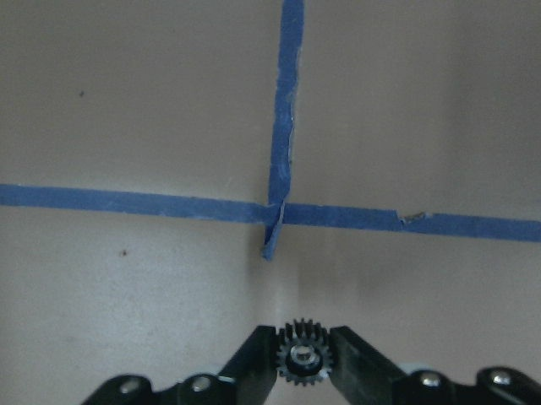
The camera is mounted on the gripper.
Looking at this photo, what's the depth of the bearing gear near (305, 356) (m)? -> Roughly 0.137 m from the viewpoint.
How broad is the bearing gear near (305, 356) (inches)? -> Something like 0.7 in.
